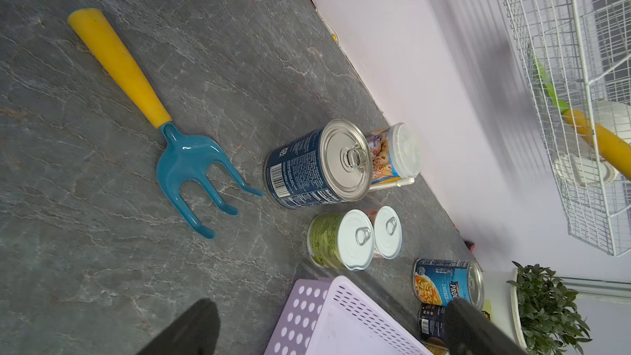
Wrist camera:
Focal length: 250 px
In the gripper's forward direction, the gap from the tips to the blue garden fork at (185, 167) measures 0.163 m.
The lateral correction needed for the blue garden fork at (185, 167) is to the left.
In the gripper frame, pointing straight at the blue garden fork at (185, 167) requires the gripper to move down.
